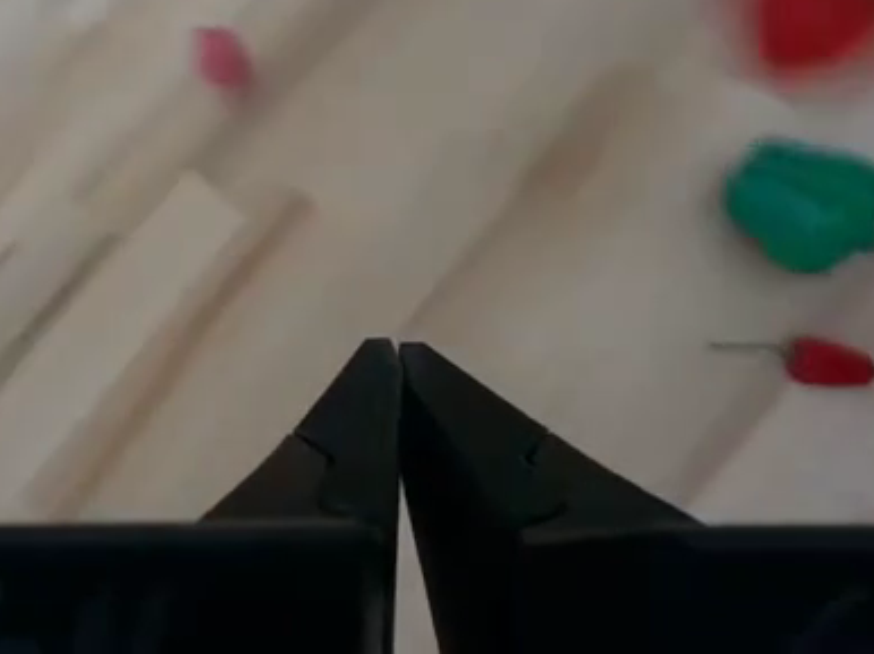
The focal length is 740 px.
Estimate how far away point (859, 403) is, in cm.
29.7
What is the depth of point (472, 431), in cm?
7.6
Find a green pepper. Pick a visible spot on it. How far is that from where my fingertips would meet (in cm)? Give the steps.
Where the fingertips would meet: pixel (397, 381), depth ≈ 11.0 cm
Green pepper: pixel (804, 193), depth ≈ 27.7 cm
Forward = object depth − fingertip depth = 27.7 − 11.0 = 16.7 cm
Right of the fingertips ≈ 17.1 cm
Down from the fingertips ≈ -4.2 cm
Distance = √(forward² + right² + down²) = √(16.7² + 17.1² + (-4.2)²) = 24.3 cm
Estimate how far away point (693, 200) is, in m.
0.321
